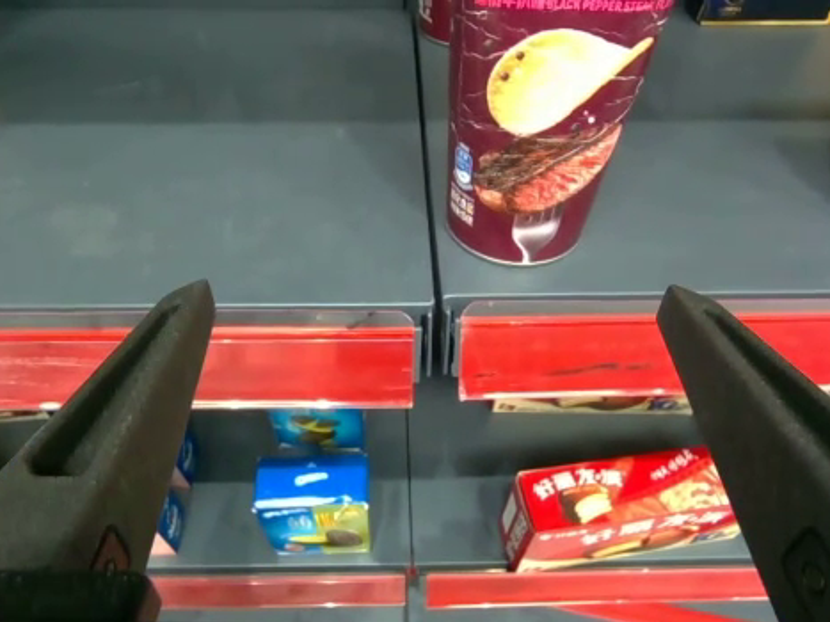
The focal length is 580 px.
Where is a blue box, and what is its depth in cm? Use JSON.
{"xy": [313, 489], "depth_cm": 45.9}
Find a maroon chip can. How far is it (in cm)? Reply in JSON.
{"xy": [550, 55], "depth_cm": 18.6}
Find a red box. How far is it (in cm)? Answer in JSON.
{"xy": [617, 507], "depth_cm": 47.5}
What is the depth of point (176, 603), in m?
0.55
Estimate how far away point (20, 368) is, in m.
0.24
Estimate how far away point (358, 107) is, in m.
0.33
